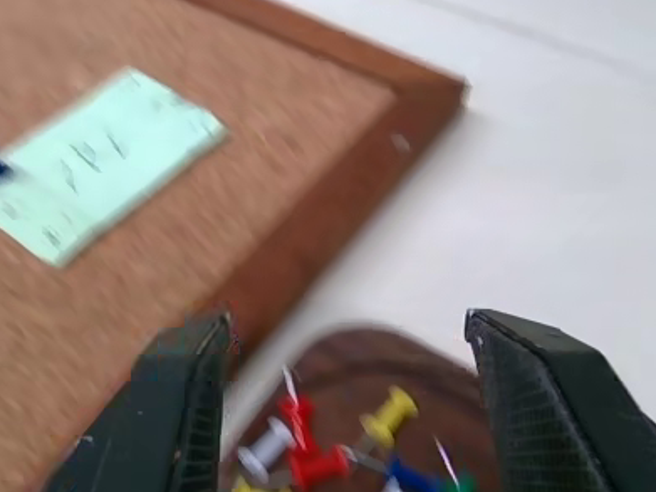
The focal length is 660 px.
Question: From this vantage point, how far off is the spot at <609, 467>?
1: 10 cm
2: 6 cm
Answer: 2

Question: How far back from the lens is the spot at <153, 476>?
1: 6 cm
2: 13 cm
Answer: 1

Question: I want to know how far the spot at <557, 385> is from the camera.
1: 2 cm
2: 8 cm
3: 4 cm
Answer: 2

Question: Give me the depth of the spot at <36, 262>.
1: 18 cm
2: 9 cm
Answer: 1

